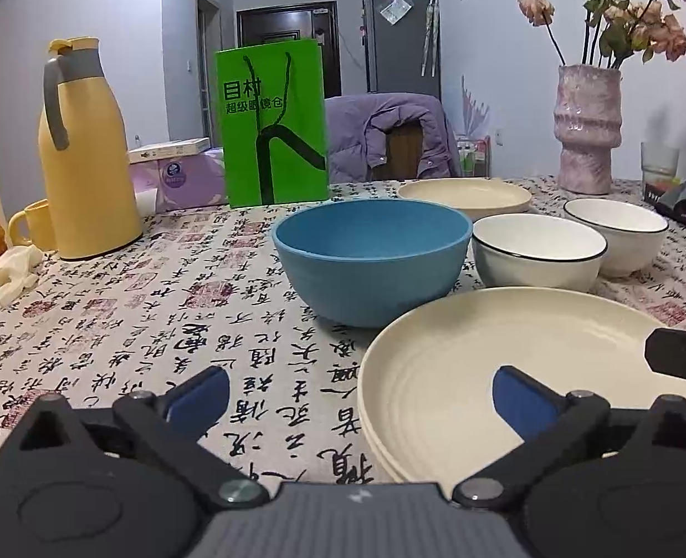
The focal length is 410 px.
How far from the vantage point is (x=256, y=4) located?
13.652ft

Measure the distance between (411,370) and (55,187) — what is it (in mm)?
536

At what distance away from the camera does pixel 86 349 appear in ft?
1.00

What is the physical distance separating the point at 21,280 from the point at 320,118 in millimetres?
523

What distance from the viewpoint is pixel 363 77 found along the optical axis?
4597 mm

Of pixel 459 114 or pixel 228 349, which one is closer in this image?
pixel 228 349

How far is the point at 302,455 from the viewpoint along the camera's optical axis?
0.667ft

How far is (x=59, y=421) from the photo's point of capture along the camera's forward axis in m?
0.07

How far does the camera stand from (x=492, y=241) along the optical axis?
0.35 metres

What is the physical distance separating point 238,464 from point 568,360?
208mm

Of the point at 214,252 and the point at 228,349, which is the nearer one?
the point at 228,349

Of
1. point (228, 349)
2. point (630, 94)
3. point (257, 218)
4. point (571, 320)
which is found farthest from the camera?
point (630, 94)

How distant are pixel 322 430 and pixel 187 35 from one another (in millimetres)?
3638

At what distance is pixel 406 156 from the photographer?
1.33m

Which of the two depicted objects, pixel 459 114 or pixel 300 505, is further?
pixel 459 114

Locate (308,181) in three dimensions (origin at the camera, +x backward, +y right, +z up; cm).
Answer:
(-69.1, -5.9, 16.6)

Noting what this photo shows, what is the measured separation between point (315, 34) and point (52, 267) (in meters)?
4.87

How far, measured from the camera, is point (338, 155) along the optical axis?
1.33m

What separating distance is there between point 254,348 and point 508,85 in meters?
1.99

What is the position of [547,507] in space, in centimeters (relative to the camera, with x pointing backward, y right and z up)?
(-5.0, 3.0, -3.5)

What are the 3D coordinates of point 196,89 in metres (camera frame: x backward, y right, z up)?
(-3.246, -1.313, 1.664)

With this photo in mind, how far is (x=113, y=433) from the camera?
3.22 inches

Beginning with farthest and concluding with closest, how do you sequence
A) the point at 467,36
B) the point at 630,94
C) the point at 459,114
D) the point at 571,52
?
the point at 459,114 → the point at 467,36 → the point at 571,52 → the point at 630,94
